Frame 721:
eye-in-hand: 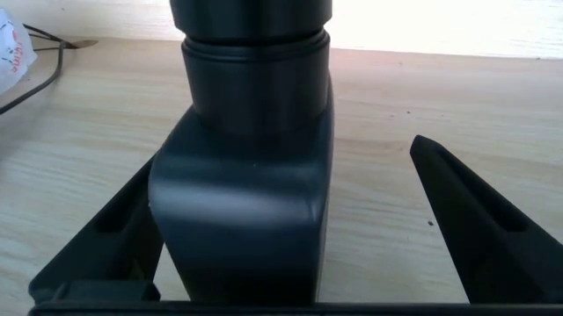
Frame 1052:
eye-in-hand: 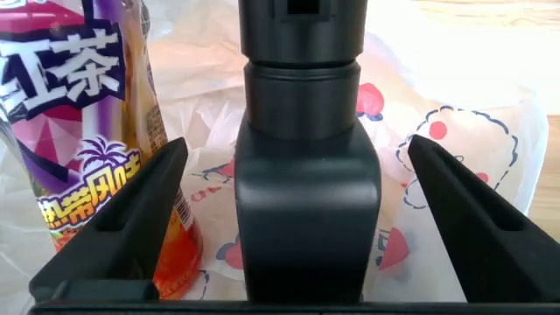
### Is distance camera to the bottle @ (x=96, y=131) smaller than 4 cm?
no

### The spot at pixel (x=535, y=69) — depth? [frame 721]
approx. 31.3 cm

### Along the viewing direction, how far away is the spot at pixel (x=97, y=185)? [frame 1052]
approx. 10.4 cm

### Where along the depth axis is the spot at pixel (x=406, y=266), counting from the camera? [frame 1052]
approx. 12.8 cm

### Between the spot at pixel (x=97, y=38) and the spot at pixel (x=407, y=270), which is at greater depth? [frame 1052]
the spot at pixel (x=407, y=270)

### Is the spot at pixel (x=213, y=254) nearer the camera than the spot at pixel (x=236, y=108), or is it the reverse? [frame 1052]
the spot at pixel (x=213, y=254)

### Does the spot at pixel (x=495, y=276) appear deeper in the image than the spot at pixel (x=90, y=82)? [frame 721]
no

